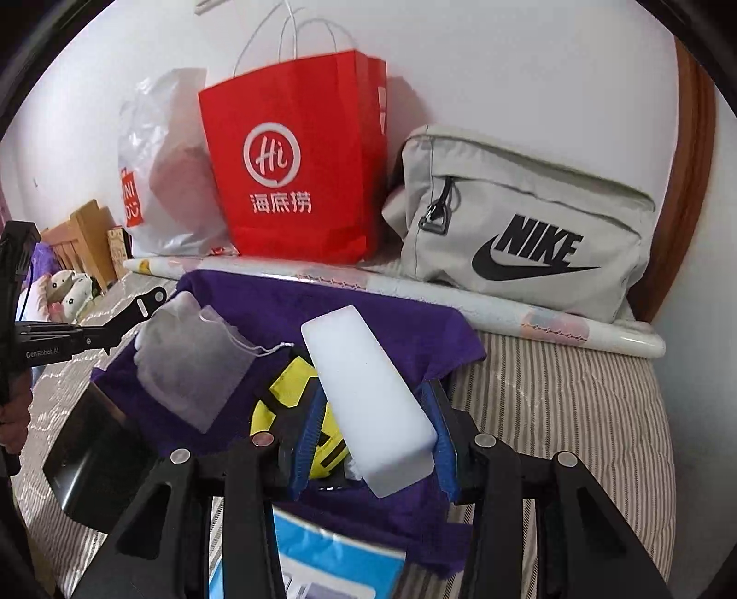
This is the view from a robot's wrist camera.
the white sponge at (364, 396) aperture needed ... 31 millimeters
